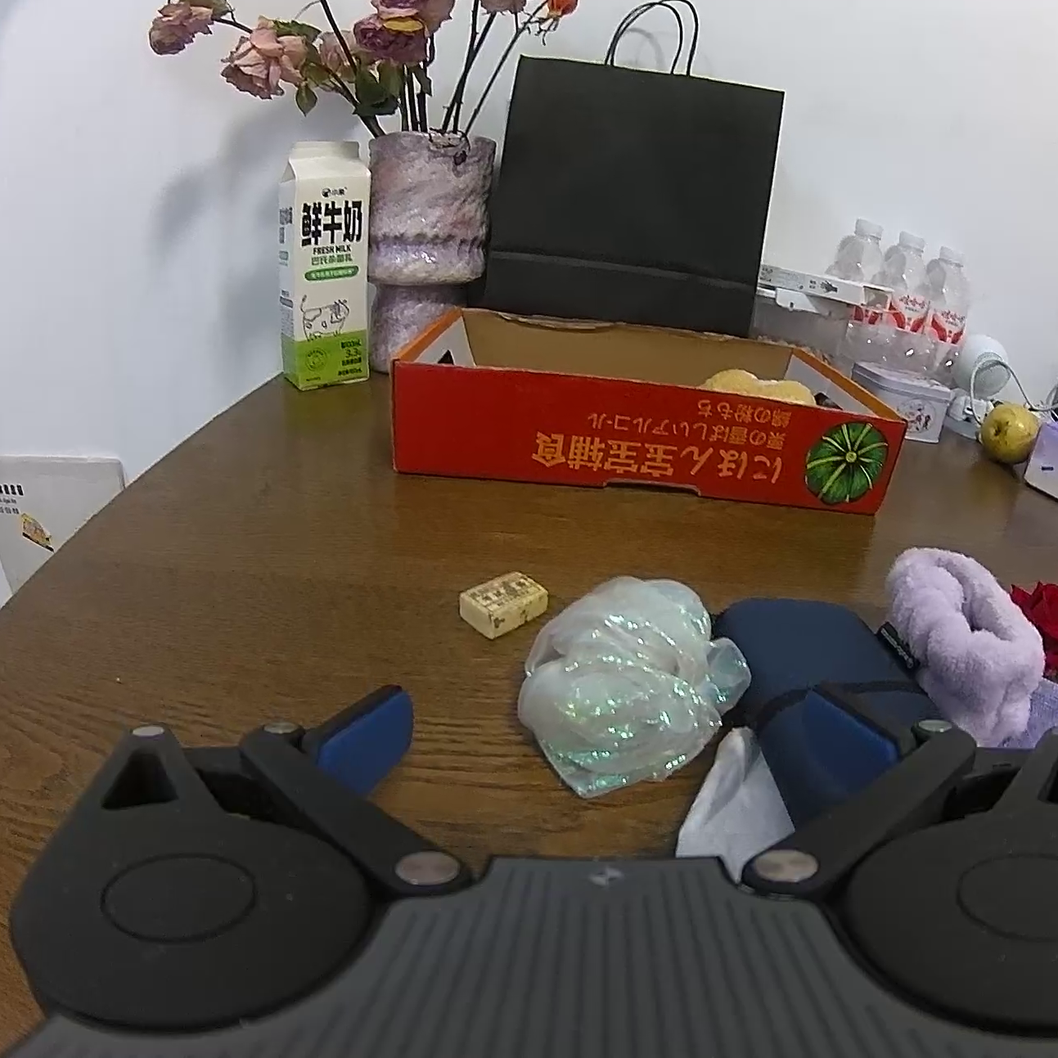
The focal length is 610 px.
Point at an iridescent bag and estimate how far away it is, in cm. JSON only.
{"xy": [628, 691], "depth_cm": 16.4}
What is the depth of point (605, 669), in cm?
16.6
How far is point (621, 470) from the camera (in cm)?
36.7
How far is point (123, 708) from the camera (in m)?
0.168
